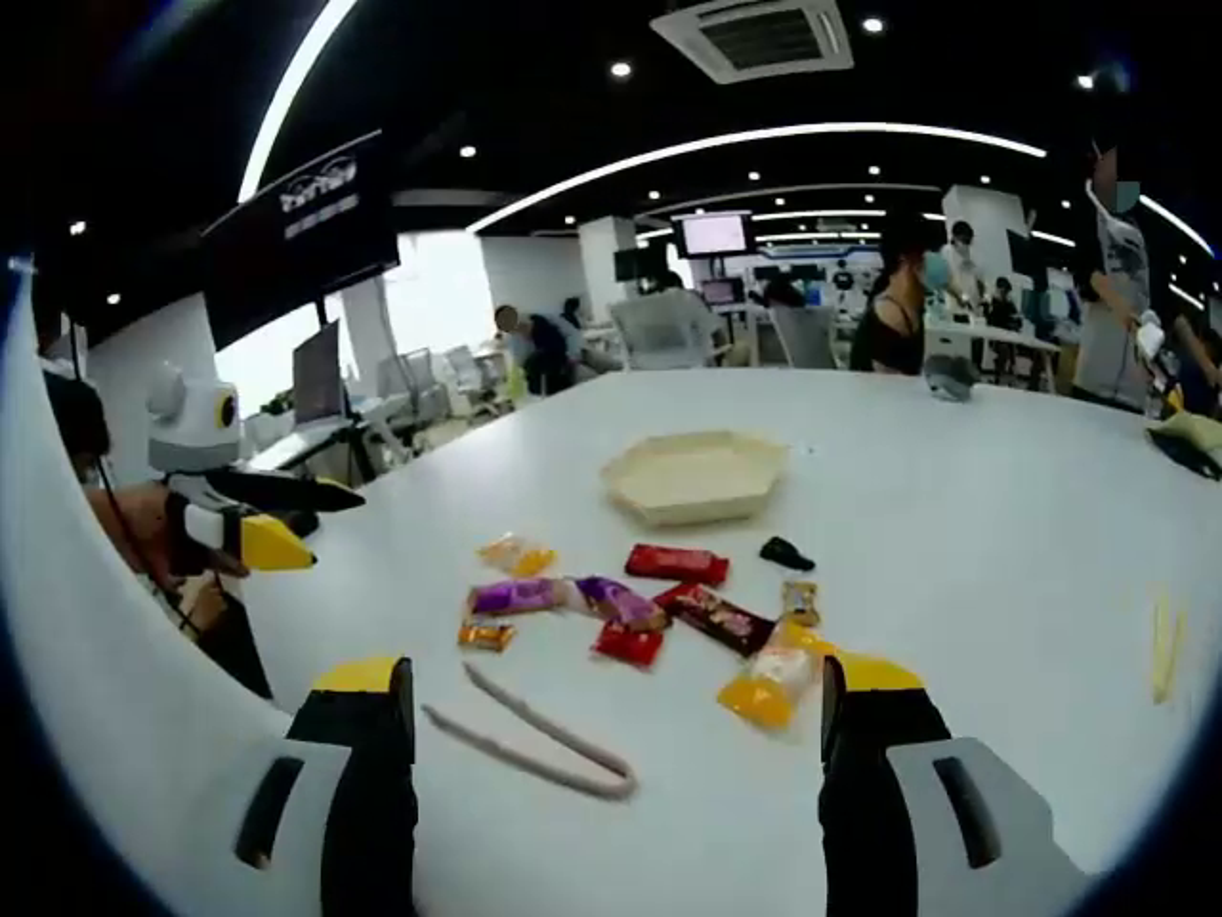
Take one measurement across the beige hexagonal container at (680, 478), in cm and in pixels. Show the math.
Physical span ≈ 20.3 cm
Edge pixels: (607, 487), (783, 468)
Span in the image = √((783 - 607)² + (487 - 468)²) = 177 px
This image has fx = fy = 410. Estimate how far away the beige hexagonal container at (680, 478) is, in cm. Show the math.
Distance from the camera = focal length · physical span / span in the image = 410 · 20.3 / 177 = 47.0 cm
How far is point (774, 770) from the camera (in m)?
0.154
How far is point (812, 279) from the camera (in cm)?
523.9
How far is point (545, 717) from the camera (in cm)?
20.7
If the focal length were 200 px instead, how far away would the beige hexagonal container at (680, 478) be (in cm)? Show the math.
Distance from the camera = focal length · physical span / span in the image = 200 · 20.3 / 177 = 22.9 cm
